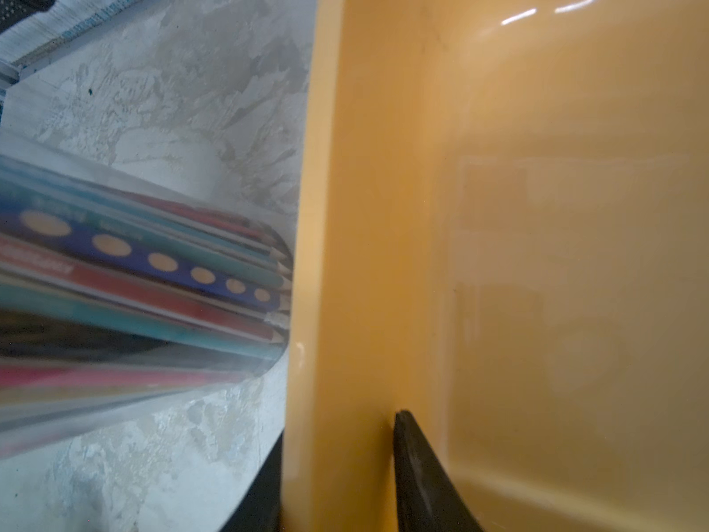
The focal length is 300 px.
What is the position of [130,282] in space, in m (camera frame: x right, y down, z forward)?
(-0.066, 0.005, 0.087)

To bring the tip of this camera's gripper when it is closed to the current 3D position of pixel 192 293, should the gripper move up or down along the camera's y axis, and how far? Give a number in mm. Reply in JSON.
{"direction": "up", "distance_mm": 41}

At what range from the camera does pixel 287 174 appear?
0.546ft

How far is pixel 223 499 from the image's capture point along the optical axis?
0.16m

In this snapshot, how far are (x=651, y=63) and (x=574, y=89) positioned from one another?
22mm

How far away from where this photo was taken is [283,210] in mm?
165

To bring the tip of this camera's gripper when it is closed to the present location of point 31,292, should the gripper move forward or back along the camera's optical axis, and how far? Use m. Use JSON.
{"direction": "back", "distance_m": 0.027}

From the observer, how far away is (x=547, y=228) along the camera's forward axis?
0.11m

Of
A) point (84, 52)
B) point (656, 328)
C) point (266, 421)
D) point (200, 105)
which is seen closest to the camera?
point (656, 328)

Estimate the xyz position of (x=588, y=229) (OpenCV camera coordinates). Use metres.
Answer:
(0.084, -0.012, 0.108)

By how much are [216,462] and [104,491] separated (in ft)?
0.35

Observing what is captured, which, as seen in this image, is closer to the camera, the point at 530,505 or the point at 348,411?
the point at 348,411

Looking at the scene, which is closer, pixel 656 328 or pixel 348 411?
pixel 348 411

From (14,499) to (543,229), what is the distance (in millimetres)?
430

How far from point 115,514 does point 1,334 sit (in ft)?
0.68

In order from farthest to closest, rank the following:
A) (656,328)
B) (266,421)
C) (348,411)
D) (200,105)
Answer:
(200,105), (266,421), (656,328), (348,411)

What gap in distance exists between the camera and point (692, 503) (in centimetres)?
9.0

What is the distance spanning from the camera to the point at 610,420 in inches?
4.00

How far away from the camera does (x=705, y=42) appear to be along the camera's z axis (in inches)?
3.82

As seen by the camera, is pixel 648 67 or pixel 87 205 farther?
pixel 648 67

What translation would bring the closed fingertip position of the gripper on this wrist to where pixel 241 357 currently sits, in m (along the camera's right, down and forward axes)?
(-0.049, -0.012, 0.035)

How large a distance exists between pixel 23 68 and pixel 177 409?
1.511 ft

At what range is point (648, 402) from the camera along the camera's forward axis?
0.322 feet

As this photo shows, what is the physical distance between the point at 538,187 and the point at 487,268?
34 millimetres

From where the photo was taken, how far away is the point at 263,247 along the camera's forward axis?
14.1 centimetres

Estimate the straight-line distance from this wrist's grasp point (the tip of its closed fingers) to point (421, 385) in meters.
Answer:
0.04

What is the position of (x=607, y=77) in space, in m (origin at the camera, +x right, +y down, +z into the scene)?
(0.091, -0.063, 0.107)
